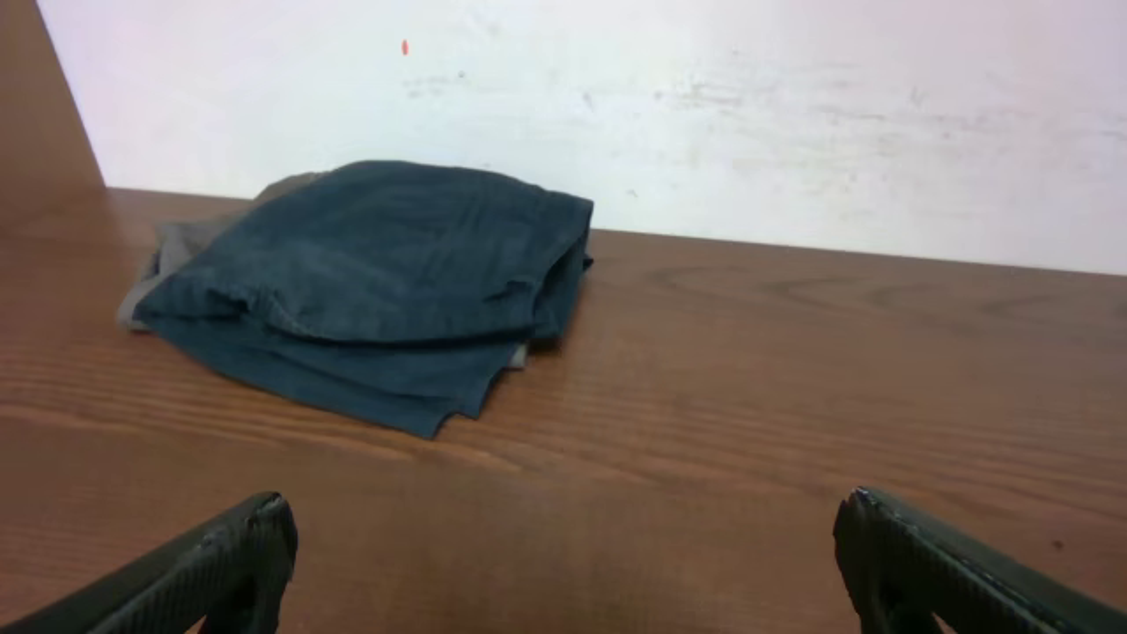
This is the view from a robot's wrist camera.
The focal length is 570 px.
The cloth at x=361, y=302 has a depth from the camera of 0.361 m.
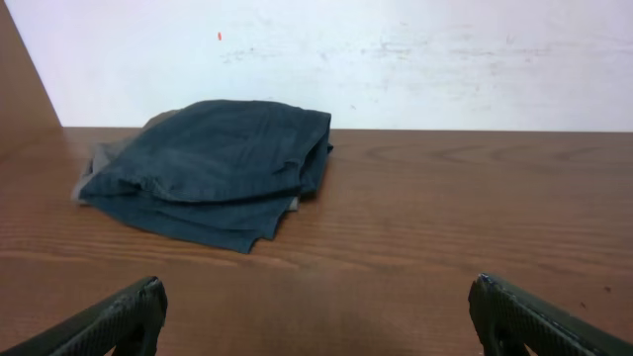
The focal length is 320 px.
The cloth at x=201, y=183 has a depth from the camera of 0.360 m.
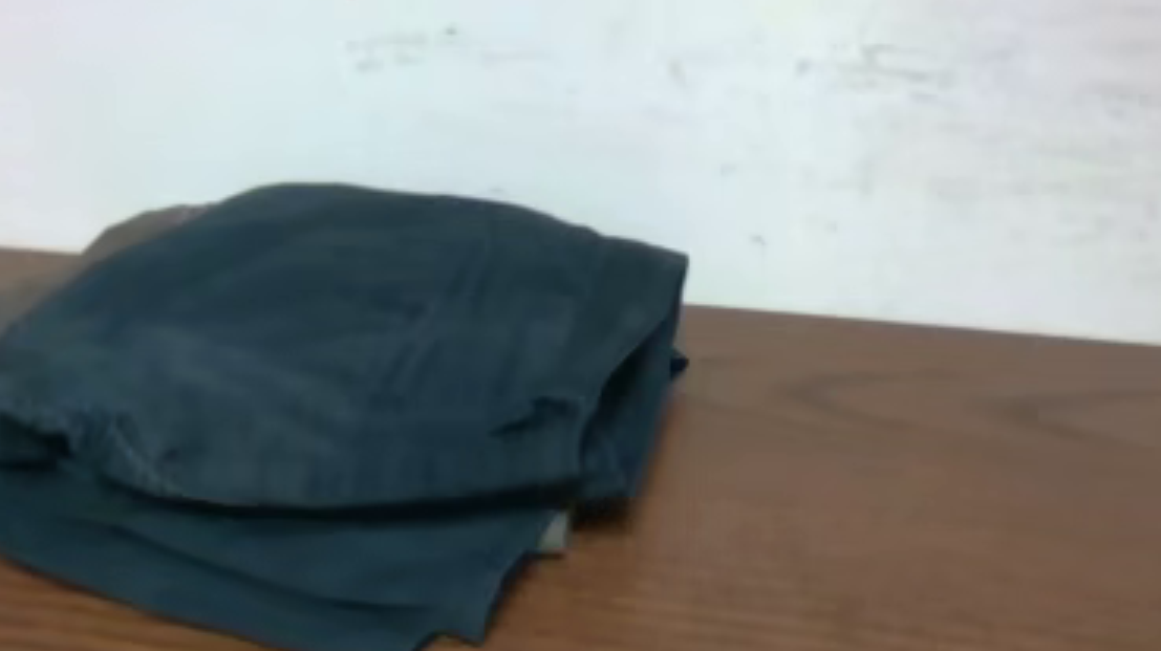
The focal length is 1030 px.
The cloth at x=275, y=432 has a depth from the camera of 0.361 m.
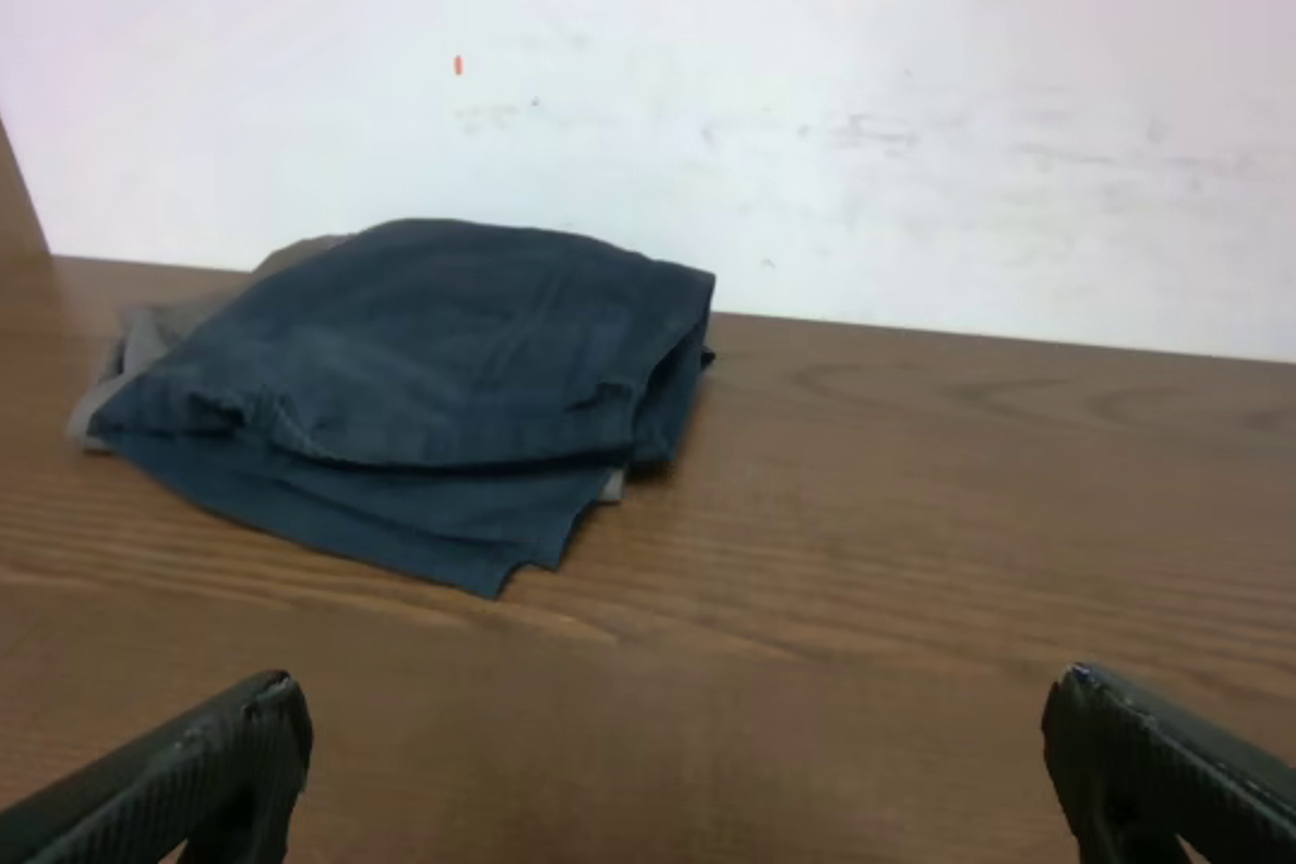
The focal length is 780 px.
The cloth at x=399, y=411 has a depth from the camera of 0.361 m.
